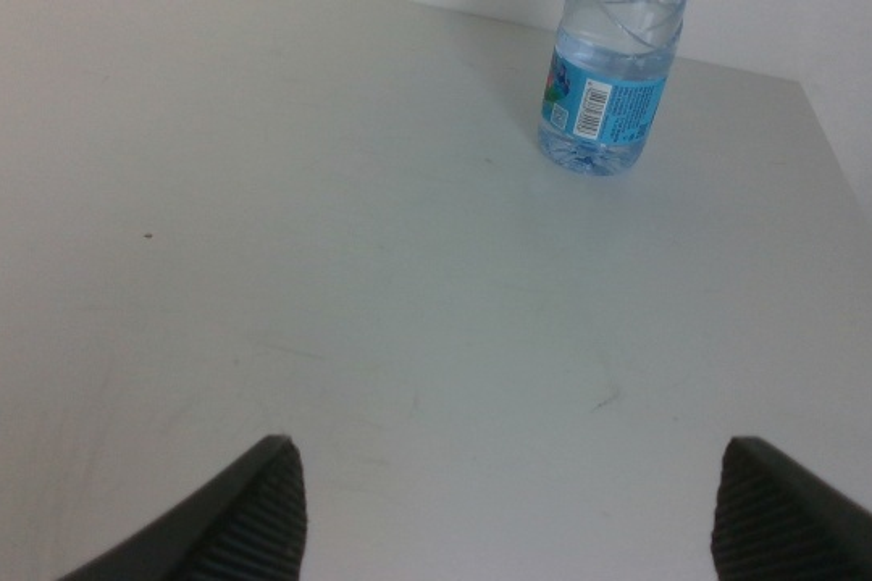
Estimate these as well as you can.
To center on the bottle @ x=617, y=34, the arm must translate right.
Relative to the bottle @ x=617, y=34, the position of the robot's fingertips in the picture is lower.
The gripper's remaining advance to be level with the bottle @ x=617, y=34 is 11.7 inches.
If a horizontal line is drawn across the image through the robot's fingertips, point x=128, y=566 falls below it.
